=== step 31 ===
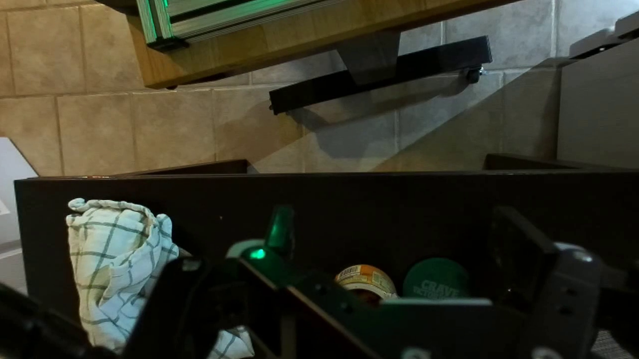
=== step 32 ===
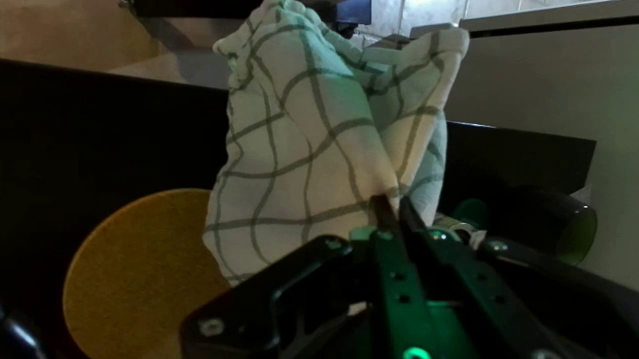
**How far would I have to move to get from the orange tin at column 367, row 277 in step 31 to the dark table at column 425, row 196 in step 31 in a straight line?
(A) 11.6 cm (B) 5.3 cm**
A

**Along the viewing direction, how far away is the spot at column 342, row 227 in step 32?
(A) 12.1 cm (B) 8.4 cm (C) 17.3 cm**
C

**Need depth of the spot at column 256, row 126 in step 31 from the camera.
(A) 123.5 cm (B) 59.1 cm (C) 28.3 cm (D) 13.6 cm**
A

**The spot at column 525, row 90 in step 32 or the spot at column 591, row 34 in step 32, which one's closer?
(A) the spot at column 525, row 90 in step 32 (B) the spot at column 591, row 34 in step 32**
B

